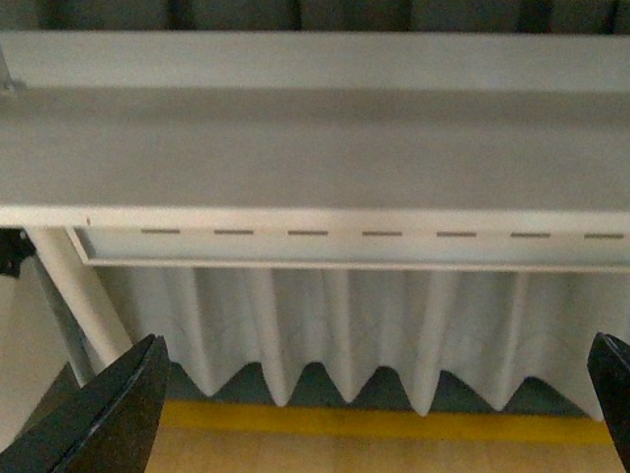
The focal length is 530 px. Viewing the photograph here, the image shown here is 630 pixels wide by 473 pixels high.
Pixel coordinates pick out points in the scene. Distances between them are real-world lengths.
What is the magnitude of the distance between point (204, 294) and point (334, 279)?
0.209 m

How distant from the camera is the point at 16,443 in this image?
0.230ft

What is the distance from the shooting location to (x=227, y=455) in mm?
820

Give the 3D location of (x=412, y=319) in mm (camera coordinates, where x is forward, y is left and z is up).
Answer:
(783, -146, -124)

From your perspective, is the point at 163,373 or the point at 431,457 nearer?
the point at 163,373

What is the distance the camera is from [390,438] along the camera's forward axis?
32.97 inches

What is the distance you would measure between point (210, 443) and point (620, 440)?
0.833 m

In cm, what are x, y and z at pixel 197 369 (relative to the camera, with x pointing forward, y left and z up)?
(84.3, 18.7, -21.3)

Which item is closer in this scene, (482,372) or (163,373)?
(163,373)

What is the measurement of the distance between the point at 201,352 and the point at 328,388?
228mm

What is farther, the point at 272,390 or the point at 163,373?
the point at 272,390

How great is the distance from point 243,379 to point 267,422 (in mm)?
81

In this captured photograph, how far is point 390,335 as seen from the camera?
2.567ft

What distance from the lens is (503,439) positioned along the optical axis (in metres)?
0.827

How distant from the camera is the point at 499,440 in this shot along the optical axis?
0.828m

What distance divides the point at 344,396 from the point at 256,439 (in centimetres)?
15.9

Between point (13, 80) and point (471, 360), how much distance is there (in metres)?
0.735

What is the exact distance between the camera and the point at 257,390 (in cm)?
89.9

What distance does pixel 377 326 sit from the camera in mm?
811

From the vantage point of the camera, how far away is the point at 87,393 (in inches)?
3.13

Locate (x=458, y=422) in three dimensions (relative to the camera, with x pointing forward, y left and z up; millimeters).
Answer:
(855, -235, -304)
